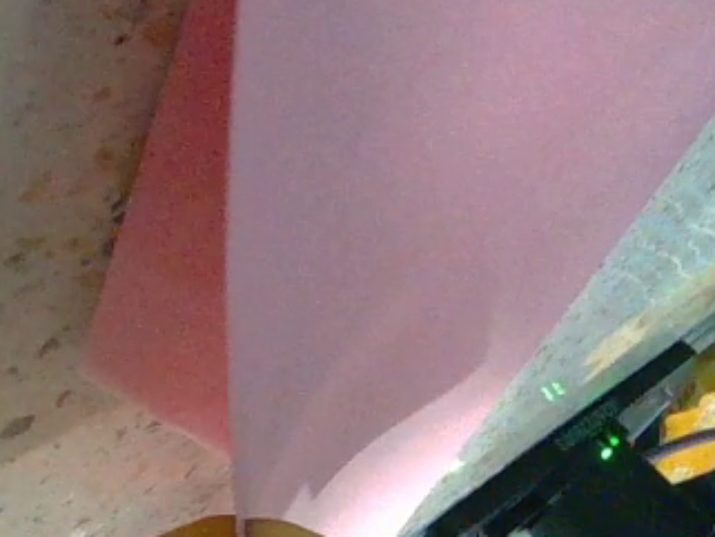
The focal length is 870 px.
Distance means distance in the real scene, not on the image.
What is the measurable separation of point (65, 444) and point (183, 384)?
15 mm

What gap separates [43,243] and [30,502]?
4.4 cm

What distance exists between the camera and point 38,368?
0.079 m

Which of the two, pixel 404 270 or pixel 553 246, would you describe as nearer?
pixel 404 270

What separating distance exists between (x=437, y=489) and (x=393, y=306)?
0.600 feet

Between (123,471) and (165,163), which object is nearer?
(165,163)

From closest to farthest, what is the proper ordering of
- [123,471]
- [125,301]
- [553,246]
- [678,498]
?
1. [125,301]
2. [123,471]
3. [553,246]
4. [678,498]

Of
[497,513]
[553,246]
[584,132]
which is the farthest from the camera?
[497,513]

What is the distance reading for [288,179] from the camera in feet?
0.268

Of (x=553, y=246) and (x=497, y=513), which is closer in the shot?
(x=553, y=246)

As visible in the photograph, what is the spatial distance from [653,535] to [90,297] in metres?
0.358

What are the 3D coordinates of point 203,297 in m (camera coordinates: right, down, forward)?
(-0.016, 0.003, 0.089)

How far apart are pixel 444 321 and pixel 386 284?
3.0 cm

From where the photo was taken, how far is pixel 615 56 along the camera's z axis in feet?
0.395

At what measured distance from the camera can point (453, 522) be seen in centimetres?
34.9

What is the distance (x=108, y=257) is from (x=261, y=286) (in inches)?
0.74

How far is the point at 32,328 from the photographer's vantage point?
75mm

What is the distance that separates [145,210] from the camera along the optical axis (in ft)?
0.242

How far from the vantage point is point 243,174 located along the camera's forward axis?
7.6cm

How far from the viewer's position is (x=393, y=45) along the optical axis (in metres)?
0.080

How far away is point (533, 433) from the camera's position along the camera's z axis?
1.132 feet

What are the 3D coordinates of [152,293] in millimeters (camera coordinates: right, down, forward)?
(-20, 2, 83)

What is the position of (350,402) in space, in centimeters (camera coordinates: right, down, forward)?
(-0.1, 2.0, 13.1)
